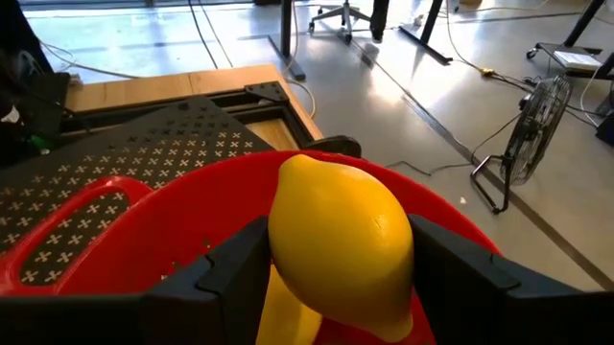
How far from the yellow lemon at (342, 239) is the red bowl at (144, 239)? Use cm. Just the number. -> 8.1
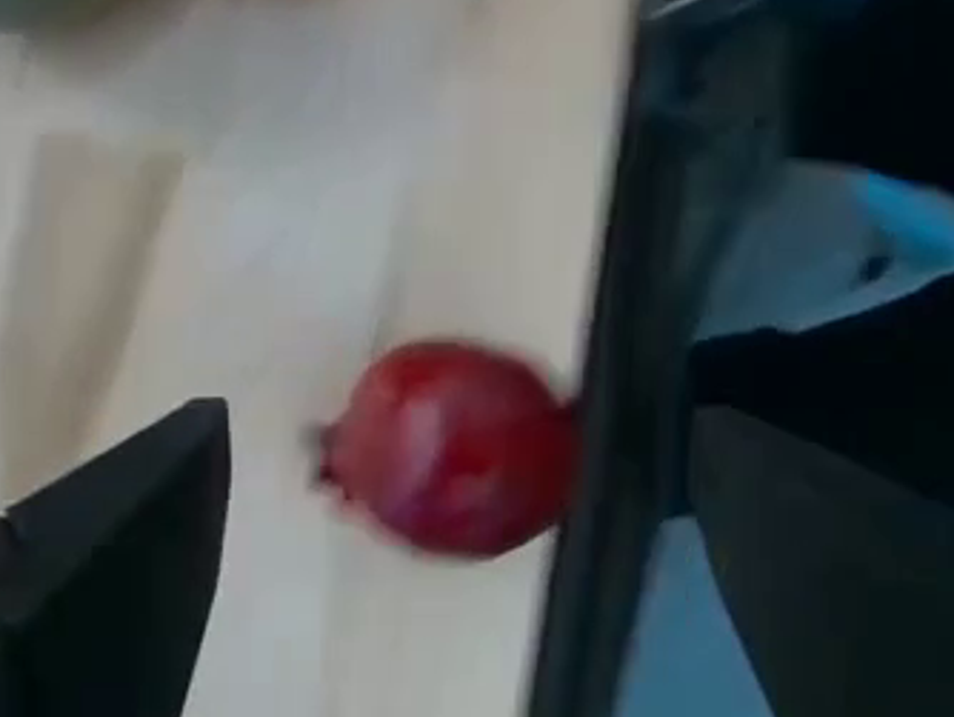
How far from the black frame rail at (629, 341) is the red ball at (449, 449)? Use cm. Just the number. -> 7.6
